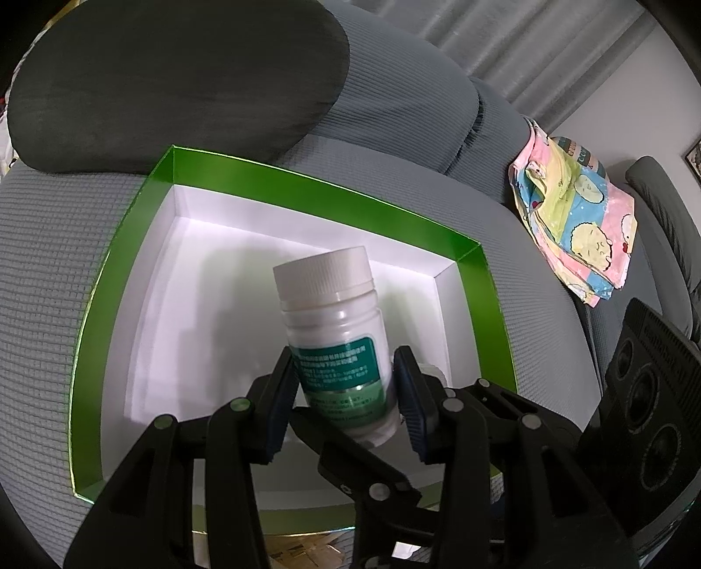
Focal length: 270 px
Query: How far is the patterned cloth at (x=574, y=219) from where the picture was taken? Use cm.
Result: I'd estimate 58.7 centimeters.
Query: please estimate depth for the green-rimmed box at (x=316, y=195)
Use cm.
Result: Around 18.0 centimeters.
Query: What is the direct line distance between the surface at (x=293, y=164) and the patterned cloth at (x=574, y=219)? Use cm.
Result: 80.4 centimeters or so.
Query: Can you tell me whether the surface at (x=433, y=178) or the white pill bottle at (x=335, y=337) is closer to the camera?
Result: The white pill bottle at (x=335, y=337) is closest.
